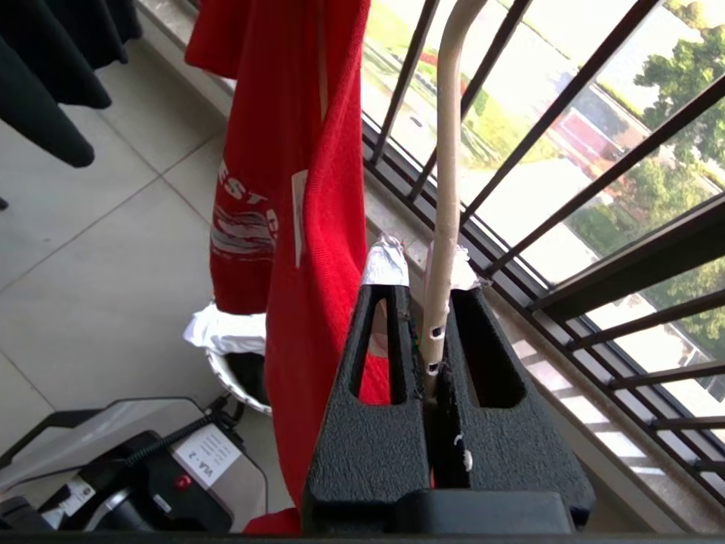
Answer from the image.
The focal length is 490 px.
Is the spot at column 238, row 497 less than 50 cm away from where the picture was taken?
no
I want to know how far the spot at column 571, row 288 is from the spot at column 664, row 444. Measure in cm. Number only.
36.7
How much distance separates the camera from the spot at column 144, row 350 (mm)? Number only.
1168
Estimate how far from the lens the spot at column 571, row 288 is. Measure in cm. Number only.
86.1
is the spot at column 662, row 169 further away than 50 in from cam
no
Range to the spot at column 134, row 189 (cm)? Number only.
125.1
